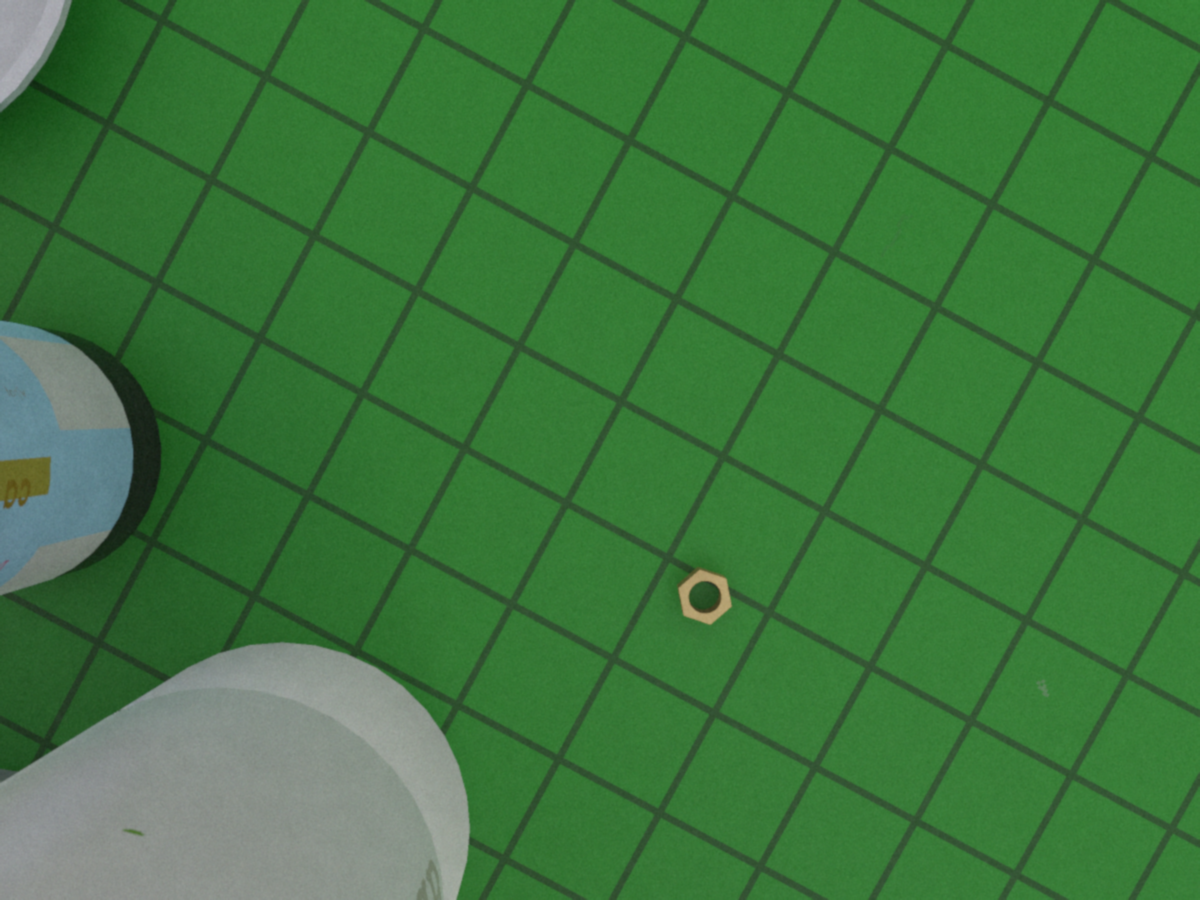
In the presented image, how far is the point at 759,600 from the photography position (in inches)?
9.59

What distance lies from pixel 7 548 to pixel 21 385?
0.03m

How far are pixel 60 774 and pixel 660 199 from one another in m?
0.15

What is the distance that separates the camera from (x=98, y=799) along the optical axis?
14.6 centimetres

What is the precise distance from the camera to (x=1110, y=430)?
0.795 feet

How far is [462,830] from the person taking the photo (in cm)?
23.5

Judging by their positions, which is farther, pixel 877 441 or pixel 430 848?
pixel 877 441

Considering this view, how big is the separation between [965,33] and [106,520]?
19.1 centimetres

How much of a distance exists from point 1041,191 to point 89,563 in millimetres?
203

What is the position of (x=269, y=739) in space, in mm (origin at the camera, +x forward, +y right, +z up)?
(182, -50, -44)

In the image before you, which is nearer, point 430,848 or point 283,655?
point 430,848

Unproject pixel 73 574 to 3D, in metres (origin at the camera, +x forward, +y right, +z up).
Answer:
(0.243, -0.107, -0.025)

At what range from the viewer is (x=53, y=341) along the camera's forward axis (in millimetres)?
220

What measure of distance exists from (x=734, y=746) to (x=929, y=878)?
48mm

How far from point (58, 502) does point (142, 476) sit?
3.5 cm

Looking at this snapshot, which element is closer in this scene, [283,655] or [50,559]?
[50,559]

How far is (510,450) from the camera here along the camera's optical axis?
0.796 ft

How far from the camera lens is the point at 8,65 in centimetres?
23.2

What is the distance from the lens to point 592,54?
0.787 feet

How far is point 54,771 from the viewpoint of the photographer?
6.25 inches

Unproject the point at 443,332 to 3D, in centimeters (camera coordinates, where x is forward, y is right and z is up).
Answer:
(24.2, -3.2, 2.4)
